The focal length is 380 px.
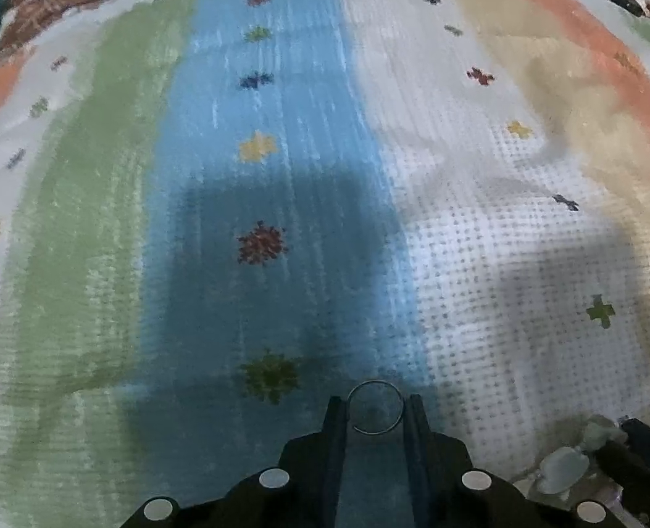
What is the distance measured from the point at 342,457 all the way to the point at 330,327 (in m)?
0.055

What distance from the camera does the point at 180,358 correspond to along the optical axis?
13.8 cm

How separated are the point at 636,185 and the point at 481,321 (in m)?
0.144

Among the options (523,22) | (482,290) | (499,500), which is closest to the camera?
(499,500)

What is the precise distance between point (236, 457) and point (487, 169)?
6.55 inches

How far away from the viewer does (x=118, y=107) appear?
0.695 feet

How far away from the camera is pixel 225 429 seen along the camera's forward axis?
0.409 feet

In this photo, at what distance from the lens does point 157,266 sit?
0.515 feet

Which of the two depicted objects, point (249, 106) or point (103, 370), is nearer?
point (103, 370)

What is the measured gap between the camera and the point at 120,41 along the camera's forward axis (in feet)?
0.847

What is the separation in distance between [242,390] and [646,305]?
0.185m

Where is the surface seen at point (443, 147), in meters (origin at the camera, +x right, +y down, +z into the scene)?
(0.057, -0.060, 0.177)

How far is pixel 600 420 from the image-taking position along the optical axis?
0.366 feet

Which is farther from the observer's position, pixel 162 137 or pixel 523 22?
pixel 523 22

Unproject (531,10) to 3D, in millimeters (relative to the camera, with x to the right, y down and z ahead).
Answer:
(185, -260, 269)

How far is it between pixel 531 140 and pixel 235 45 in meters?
0.201

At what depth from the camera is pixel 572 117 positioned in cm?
18.9

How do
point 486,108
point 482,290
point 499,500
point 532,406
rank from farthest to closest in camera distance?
point 486,108, point 482,290, point 532,406, point 499,500

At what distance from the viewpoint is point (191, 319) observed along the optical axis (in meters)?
0.145

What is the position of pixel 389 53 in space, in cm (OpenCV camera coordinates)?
(3.7, -13.9, 21.9)

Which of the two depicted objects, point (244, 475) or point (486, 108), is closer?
point (244, 475)

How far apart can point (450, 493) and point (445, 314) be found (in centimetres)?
7.8

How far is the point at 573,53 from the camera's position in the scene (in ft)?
0.761
